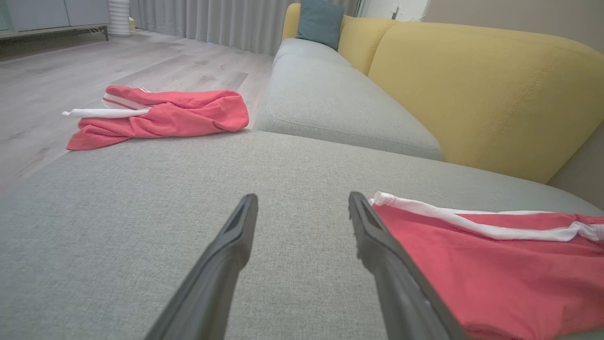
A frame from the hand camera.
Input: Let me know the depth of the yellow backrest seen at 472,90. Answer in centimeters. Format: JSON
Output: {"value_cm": 65.5}
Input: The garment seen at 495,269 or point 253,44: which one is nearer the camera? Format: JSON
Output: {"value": "garment seen at 495,269"}
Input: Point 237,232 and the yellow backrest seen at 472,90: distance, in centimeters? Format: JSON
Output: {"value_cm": 82.5}
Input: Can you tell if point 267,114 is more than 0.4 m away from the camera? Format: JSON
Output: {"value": true}
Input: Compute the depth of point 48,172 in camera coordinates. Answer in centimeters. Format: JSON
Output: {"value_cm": 25.6}
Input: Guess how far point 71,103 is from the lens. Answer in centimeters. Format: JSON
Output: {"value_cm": 110.3}
